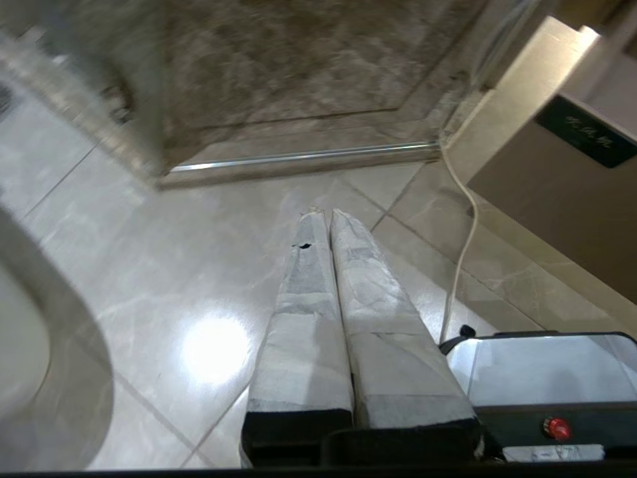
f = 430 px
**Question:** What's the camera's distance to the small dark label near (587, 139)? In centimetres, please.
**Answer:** About 48.1 cm.

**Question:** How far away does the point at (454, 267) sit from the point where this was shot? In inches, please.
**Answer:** About 35.1 in.

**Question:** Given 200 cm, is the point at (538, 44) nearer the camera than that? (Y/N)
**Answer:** Y.

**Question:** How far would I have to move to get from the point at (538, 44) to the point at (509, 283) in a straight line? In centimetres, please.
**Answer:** About 57.7 cm.

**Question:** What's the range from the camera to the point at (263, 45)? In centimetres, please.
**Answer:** About 98.8 cm.

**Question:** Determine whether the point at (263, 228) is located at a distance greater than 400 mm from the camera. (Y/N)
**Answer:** Y.

